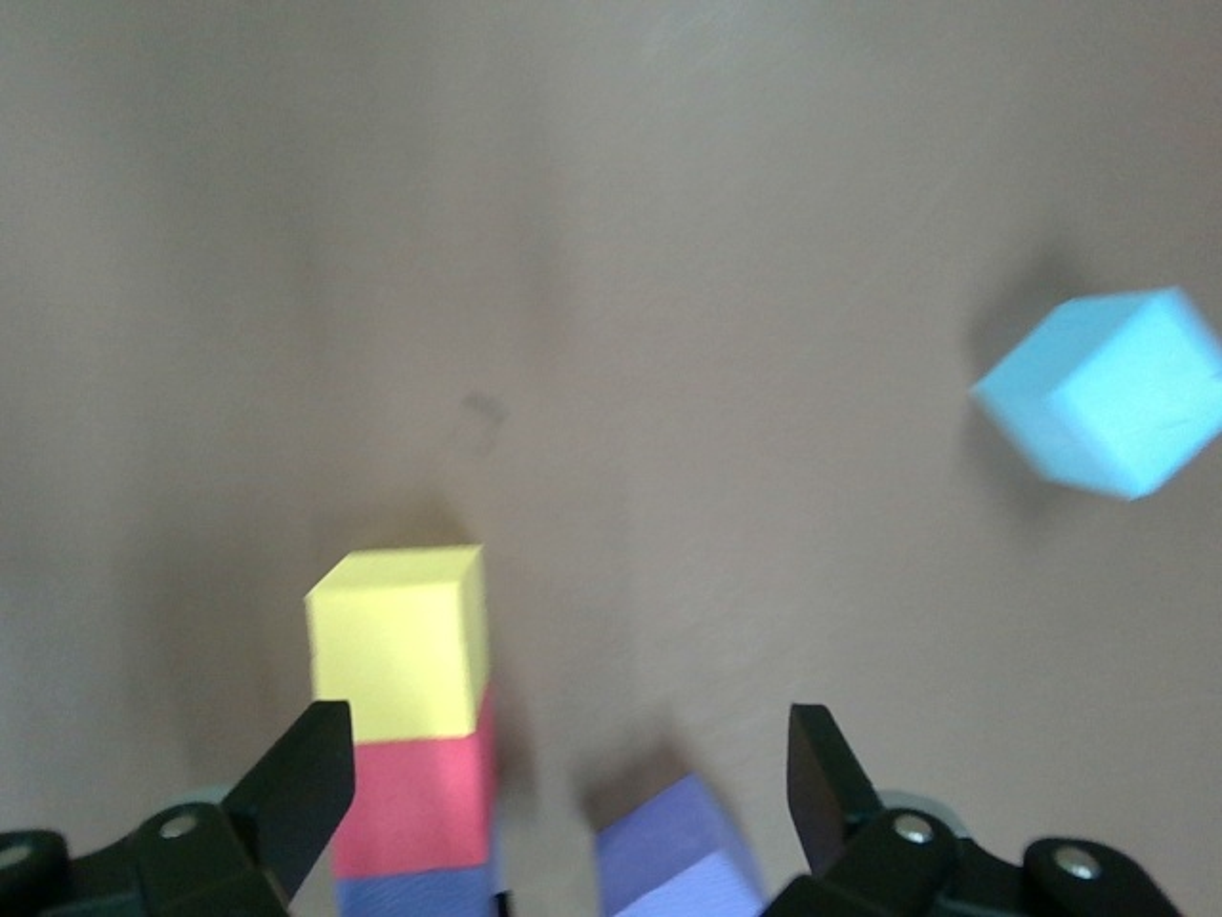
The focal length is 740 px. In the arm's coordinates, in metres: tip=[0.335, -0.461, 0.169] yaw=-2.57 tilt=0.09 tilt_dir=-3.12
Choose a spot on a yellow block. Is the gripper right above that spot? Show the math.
Yellow block: pixel (396, 616)
Going straight down, the gripper lands at: (565, 549)
Error right in the picture ≈ -0.065 m
Error up in the picture ≈ -0.008 m
Picture right, in the arm's axes = (cos(yaw), sin(yaw)) = (cos(-2.57), sin(-2.57)) = (-0.841, -0.541)
Picture up, in the arm's axes = (-sin(yaw), cos(yaw)) = (0.541, -0.841)
Move = error right × picture right + error up × picture up = -0.065 × (-0.841, -0.541) + (-0.008) × (0.541, -0.841) = (0.050, 0.042) m
New position = tip + move = (0.335, -0.461) + (0.050, 0.042) = (0.385, -0.419) m
Distance to move = √(0.050² + 0.042²) = 0.065 m
Lined up (within 0.02 m)? 0.065 ≥ 0.02, so no
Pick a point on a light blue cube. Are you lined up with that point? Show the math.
Light blue cube: pixel (1110, 392)
Going straight down, the gripper lands at: (565, 549)
Error right in the picture ≈ 0.216 m
Error up in the picture ≈ 0.069 m
Picture right, in the arm's axes = (cos(yaw), sin(yaw)) = (cos(-2.57), sin(-2.57)) = (-0.841, -0.541)
Picture up, in the arm's axes = (-sin(yaw), cos(yaw)) = (0.541, -0.841)
Move = error right × picture right + error up × picture up = 0.216 × (-0.841, -0.541) + 0.069 × (0.541, -0.841) = (-0.144, -0.175) m
New position = tip + move = (0.335, -0.461) + (-0.144, -0.175) = (0.191, -0.636) m
Distance to move = √((-0.144)² + (-0.175)²) = 0.227 m
Lined up (within 0.02 m)? 0.227 ≥ 0.02, so no
